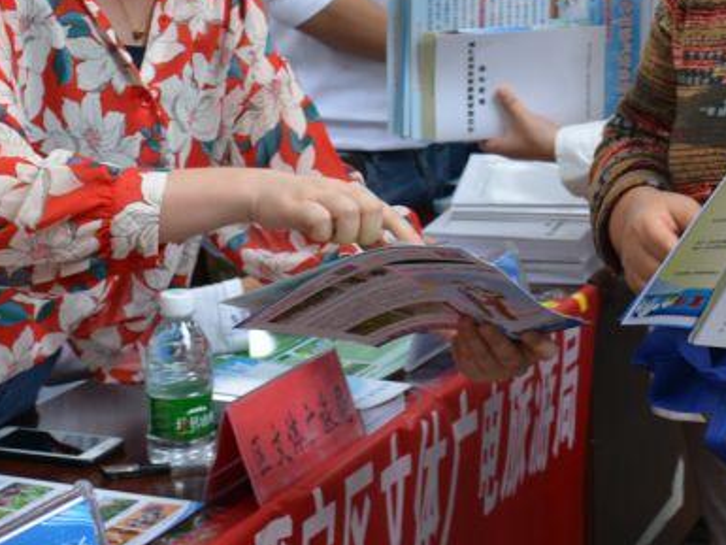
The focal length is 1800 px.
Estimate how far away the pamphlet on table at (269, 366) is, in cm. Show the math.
Endpoints: (212, 375), (410, 384)
Actual size: about 27.5 cm
Size in the image = sqrt((410 - 212)^2 + (384 - 375)^2) = 198 px
Depth = focal length * actual size / size in the image = 1800 * 27.5 / 198 = 250.0 cm
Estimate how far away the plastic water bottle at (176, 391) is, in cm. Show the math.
Endpoints: (175, 290), (184, 470)
Actual size: about 21.7 cm
Size in the image = sqrt((184 - 175)^2 + (470 - 290)^2) = 180 px
Depth = focal length * actual size / size in the image = 1800 * 21.7 / 180 = 217.0 cm
